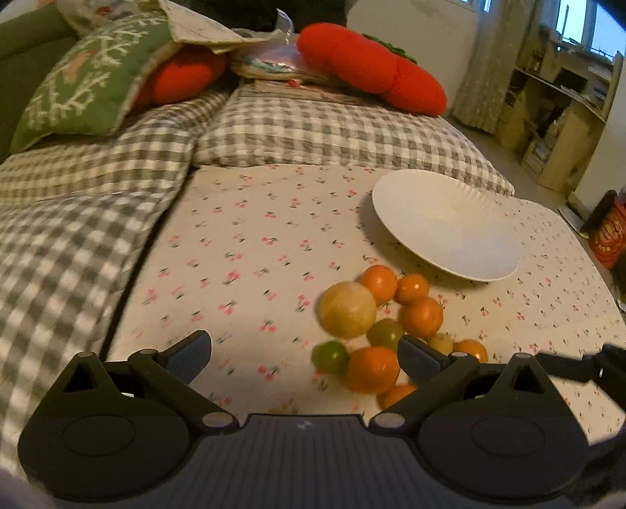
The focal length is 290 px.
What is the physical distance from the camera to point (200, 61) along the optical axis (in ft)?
1.44

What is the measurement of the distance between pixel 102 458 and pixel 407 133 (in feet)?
1.75

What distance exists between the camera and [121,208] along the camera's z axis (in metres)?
0.27

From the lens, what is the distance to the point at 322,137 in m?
0.42

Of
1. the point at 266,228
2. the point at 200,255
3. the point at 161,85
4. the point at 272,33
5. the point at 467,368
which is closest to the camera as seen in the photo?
the point at 467,368

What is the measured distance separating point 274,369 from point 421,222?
0.867ft

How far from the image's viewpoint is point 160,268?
284mm

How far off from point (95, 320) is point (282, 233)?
22.1 cm

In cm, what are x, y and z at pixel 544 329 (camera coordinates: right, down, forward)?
(30.7, 7.8, 27.1)

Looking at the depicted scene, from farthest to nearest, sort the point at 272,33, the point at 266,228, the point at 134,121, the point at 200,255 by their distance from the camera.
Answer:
the point at 272,33 > the point at 134,121 > the point at 266,228 > the point at 200,255

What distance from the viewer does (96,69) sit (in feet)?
0.92

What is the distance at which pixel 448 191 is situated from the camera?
0.38m

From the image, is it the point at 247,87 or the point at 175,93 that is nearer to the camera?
the point at 175,93

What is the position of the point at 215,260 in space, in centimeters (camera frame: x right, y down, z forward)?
(-9.3, -0.8, 29.9)

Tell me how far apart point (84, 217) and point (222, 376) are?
0.738 feet

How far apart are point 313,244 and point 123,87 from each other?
14.68 inches

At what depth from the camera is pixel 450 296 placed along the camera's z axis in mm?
292

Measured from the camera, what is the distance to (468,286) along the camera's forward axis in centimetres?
30.4

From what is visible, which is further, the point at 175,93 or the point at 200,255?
the point at 175,93

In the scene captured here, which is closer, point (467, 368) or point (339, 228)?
point (467, 368)

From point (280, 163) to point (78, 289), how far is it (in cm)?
33.2

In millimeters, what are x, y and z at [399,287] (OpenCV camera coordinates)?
(93, 19, 274)

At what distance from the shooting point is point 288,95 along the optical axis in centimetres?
48.6
